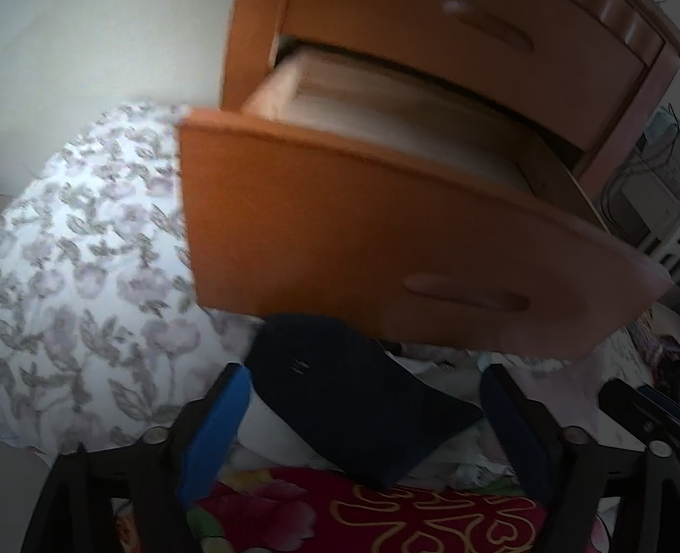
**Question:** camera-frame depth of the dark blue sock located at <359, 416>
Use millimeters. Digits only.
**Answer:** 198

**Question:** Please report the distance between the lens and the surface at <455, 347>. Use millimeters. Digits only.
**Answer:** 259

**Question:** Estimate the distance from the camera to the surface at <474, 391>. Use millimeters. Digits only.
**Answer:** 228

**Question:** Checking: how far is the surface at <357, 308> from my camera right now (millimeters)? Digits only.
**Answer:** 221

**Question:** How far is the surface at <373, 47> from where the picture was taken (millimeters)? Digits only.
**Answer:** 253

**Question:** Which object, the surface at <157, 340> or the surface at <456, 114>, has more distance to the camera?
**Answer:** surface at <456, 114>

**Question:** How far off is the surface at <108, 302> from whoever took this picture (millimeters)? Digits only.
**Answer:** 328

